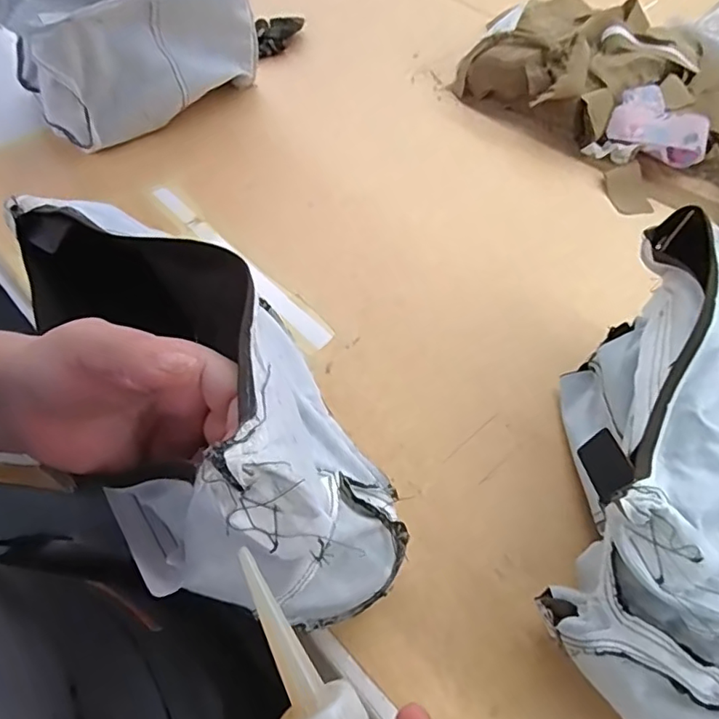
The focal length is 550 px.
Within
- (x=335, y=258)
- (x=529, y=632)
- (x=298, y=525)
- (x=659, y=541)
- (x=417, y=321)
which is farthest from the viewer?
(x=335, y=258)

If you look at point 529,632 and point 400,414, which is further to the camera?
point 400,414

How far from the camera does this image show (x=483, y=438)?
0.463 metres

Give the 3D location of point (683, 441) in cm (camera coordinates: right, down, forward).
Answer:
(18.2, 4.7, 31.2)

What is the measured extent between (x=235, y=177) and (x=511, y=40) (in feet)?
1.305

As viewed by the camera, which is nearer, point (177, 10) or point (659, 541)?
point (659, 541)

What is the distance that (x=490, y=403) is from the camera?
1.588 feet

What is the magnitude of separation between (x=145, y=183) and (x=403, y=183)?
0.307 meters

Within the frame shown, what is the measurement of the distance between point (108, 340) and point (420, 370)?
0.330m

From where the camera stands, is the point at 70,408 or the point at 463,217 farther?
the point at 463,217

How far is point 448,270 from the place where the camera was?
0.578m

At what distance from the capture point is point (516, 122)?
745 mm

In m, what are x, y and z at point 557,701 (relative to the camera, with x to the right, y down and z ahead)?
(0.127, 0.220, 0.347)

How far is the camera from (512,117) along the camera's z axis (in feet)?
2.456

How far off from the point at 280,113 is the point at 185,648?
0.633m

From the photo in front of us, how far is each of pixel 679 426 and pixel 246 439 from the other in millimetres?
249

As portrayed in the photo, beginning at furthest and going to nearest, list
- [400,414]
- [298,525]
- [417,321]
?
[417,321] > [400,414] > [298,525]

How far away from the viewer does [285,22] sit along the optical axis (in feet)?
2.745

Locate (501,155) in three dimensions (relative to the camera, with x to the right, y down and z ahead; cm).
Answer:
(17.8, -25.3, 70.5)

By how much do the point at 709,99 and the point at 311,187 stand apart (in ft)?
1.599

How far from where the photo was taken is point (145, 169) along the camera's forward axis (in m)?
0.680

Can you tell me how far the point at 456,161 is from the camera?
0.686m

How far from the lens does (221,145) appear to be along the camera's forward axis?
705 mm
